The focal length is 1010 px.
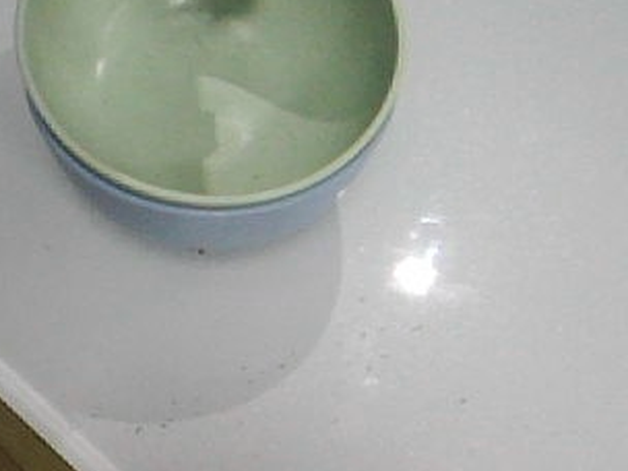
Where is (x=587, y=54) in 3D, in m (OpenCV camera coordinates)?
(0.120, -0.080, 0.473)

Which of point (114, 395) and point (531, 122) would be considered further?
point (531, 122)

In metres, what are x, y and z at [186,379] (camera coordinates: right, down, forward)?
(-0.046, 0.052, 0.363)

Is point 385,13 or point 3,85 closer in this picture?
point 385,13

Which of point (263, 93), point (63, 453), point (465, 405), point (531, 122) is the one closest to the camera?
point (63, 453)

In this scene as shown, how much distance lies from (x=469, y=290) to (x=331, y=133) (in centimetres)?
8.0

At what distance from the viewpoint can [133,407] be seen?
35.5 centimetres

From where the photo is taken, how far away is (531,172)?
0.432 meters

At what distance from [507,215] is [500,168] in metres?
0.024

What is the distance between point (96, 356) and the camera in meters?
0.364

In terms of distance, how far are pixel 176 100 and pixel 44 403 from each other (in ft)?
0.440

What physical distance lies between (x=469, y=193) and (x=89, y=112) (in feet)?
0.511

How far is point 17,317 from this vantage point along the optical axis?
1.216 ft

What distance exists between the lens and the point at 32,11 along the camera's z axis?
35.1 centimetres

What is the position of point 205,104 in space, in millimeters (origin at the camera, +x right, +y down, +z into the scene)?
(-44, -53, 413)

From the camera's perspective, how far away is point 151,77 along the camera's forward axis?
409mm

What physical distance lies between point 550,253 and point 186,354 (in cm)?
14.9

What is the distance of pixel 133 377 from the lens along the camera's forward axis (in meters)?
0.361

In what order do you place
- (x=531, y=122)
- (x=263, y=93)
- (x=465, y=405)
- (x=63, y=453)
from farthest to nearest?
(x=531, y=122)
(x=263, y=93)
(x=465, y=405)
(x=63, y=453)

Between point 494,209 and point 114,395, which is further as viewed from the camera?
point 494,209

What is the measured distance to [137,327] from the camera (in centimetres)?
37.3

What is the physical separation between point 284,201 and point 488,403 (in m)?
0.106

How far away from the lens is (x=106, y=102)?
39.5 cm
